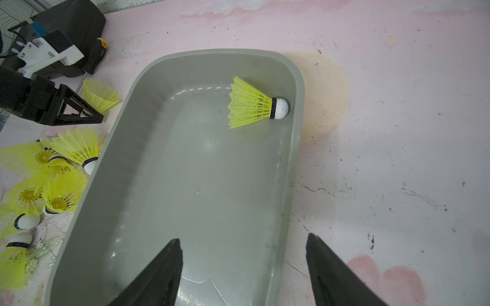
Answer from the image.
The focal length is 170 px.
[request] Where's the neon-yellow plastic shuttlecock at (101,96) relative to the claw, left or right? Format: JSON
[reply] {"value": "left"}
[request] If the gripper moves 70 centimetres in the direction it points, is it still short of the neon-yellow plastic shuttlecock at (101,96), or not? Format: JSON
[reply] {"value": false}
